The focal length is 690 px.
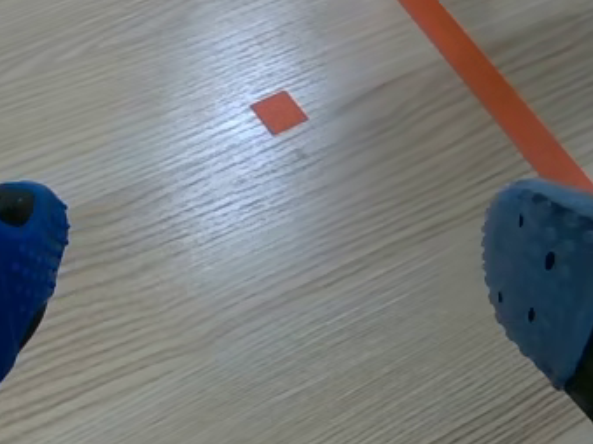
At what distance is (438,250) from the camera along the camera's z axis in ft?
0.989

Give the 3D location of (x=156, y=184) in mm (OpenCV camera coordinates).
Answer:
(-61, -16, 295)

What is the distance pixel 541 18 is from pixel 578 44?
0.023 m

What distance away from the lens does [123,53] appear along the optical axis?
12.74 inches

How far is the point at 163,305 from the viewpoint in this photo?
0.273 meters

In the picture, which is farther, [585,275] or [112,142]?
[112,142]

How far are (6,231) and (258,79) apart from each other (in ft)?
0.789

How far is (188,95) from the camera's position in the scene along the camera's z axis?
31.8 centimetres

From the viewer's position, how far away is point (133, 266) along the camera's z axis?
0.911 ft

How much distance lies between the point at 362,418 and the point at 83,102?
0.184 meters

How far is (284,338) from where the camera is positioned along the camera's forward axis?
0.275 meters

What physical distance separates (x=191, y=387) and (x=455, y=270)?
0.395 ft

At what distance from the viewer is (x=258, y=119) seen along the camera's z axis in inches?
12.50

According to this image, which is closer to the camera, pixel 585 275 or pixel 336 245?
pixel 585 275

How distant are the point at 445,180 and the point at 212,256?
0.365ft

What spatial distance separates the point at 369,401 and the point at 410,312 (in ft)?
0.134

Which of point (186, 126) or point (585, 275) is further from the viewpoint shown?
point (186, 126)

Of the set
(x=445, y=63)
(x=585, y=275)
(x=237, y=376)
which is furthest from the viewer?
(x=445, y=63)

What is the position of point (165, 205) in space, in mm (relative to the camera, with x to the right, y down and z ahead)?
(-57, -7, 292)

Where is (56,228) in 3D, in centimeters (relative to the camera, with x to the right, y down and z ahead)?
(-4.1, 0.1, 11.5)

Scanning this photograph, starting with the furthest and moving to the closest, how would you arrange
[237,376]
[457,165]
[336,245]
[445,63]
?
[445,63] > [457,165] > [336,245] > [237,376]

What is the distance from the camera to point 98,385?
256 mm

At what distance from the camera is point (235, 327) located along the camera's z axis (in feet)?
0.897
